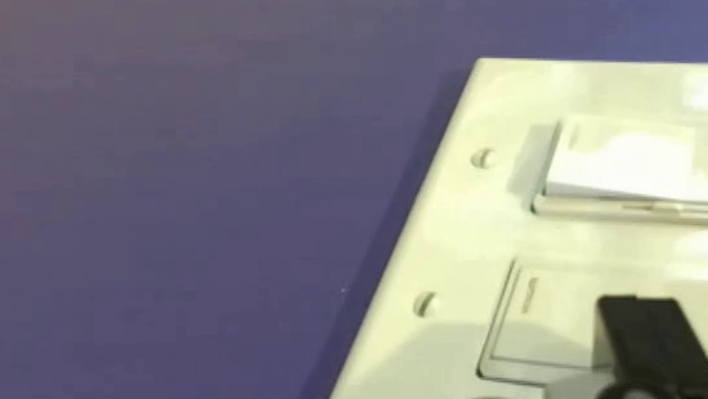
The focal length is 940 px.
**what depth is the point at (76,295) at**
23.9 centimetres

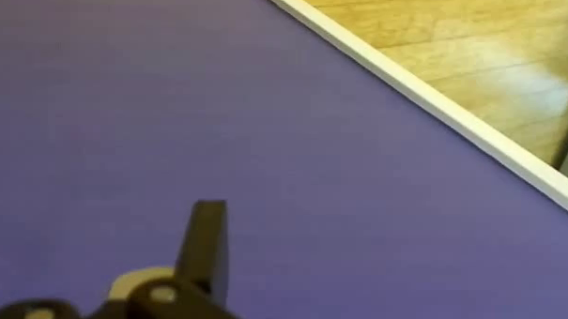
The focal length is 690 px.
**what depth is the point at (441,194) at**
75.4 centimetres

